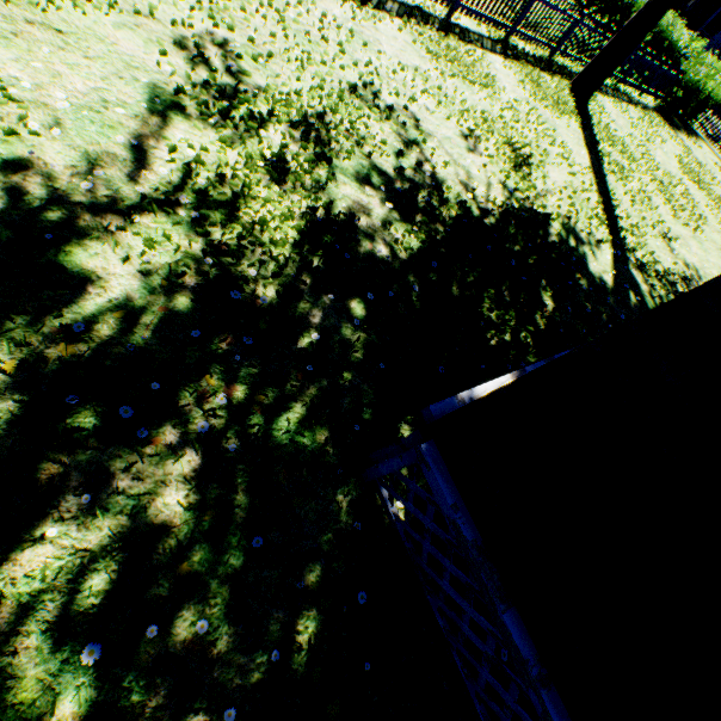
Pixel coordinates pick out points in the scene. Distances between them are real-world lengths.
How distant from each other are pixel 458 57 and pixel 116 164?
8894mm

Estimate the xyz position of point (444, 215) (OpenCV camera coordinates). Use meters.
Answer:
(1.24, -2.16, 5.69)

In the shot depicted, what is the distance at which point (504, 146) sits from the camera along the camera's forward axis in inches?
306

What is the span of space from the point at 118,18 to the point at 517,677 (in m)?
7.51

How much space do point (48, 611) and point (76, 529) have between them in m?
0.42

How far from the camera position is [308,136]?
508 centimetres

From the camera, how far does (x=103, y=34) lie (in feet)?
14.0

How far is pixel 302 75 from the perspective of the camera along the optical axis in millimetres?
5713

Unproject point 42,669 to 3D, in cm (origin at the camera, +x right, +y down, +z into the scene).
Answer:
(-171, 165, 203)

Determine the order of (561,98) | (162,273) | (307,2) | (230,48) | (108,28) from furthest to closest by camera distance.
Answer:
1. (561,98)
2. (307,2)
3. (230,48)
4. (108,28)
5. (162,273)

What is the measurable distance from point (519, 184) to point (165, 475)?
25.6 feet

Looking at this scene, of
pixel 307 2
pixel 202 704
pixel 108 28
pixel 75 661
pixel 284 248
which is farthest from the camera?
pixel 307 2

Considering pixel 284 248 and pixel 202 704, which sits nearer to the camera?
pixel 202 704

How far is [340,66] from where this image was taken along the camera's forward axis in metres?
6.27

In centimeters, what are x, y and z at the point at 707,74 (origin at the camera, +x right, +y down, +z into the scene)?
(1541, -1273, 1713)

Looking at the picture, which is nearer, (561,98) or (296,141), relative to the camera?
(296,141)

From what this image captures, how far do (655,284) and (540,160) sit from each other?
362 centimetres

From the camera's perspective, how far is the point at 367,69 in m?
6.73

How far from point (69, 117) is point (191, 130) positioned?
1114 millimetres

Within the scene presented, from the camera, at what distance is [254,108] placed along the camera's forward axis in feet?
15.8

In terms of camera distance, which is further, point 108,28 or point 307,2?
point 307,2

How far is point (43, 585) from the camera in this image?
7.12 feet

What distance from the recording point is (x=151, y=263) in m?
3.27
